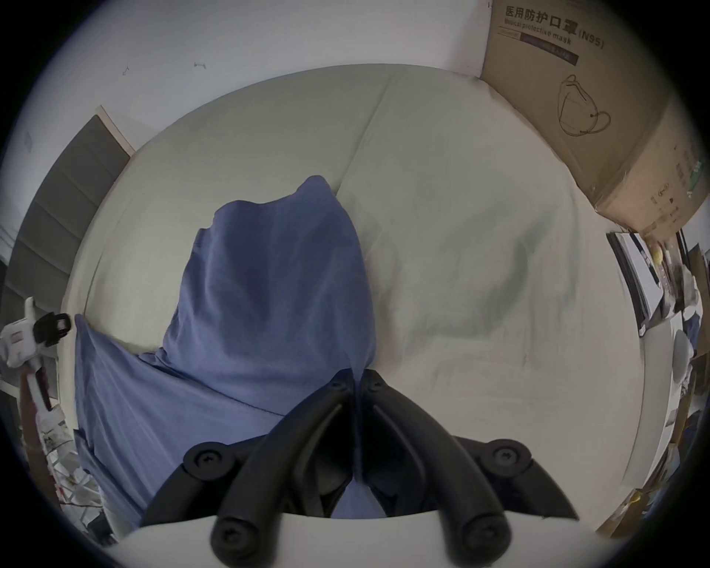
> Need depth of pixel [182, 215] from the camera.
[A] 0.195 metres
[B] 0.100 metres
A
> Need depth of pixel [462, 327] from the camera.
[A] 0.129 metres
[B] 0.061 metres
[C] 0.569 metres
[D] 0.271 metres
A
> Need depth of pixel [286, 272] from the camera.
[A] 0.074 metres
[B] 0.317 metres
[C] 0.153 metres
C
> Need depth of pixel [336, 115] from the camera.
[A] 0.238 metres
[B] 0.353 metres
A
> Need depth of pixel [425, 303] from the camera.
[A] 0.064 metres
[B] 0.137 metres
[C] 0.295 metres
B
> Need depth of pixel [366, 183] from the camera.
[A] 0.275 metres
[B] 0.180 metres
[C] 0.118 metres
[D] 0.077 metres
B
